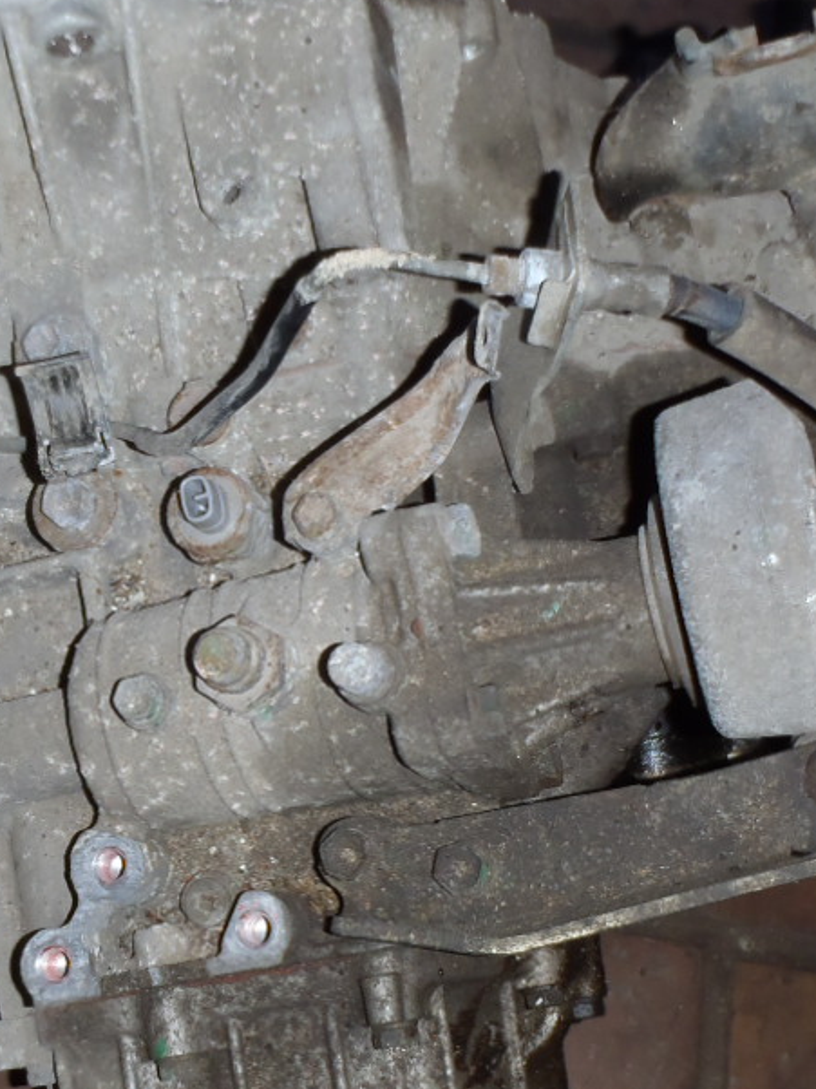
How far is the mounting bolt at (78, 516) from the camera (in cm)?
57.5
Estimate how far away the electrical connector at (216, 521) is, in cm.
56.0
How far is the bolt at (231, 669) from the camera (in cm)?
54.5
